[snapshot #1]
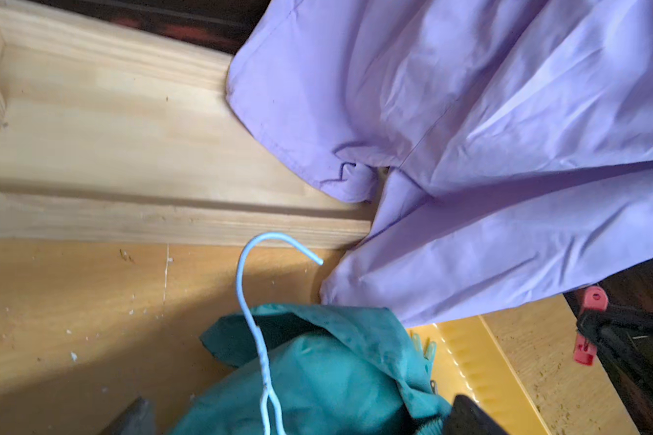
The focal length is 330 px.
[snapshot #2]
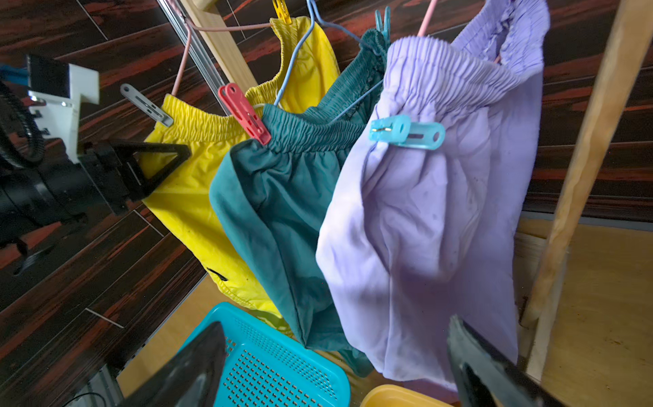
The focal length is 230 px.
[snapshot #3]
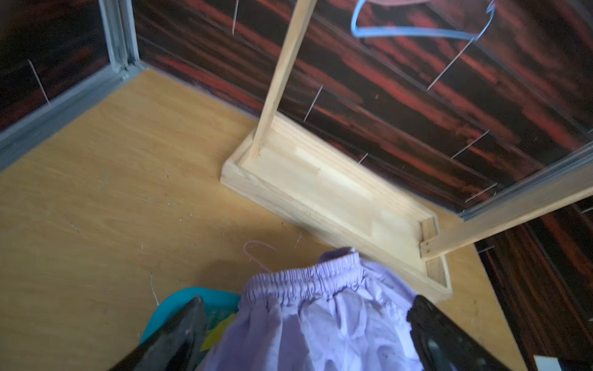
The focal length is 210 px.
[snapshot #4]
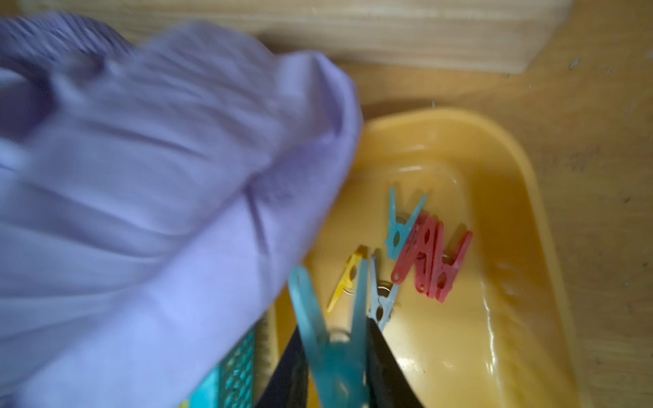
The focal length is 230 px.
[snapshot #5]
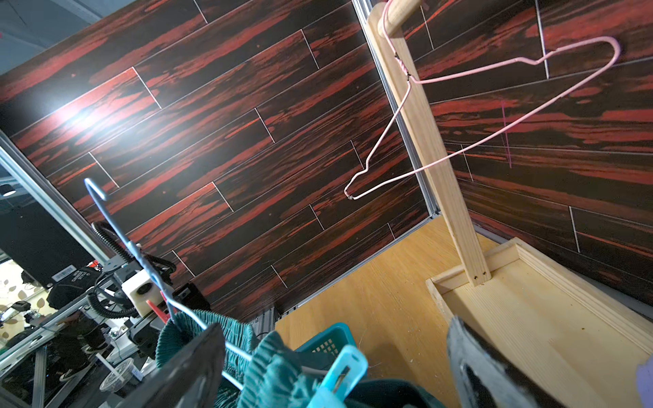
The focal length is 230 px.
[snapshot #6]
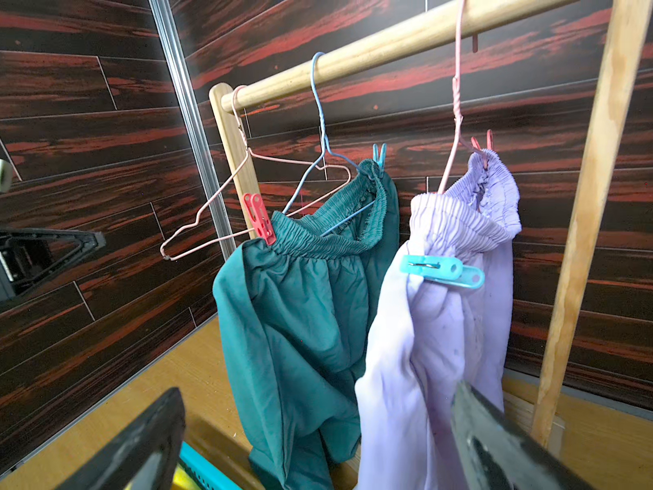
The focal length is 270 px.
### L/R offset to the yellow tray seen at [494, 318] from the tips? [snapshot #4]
right: 11.7 centimetres

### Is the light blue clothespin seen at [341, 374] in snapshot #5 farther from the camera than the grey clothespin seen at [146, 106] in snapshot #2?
no

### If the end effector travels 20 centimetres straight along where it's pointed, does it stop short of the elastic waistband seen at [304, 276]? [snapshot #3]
no

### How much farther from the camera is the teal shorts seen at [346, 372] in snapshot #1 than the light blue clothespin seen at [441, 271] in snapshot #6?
6.9 centimetres

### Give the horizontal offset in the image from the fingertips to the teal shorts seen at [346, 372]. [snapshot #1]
right: 3.8 centimetres

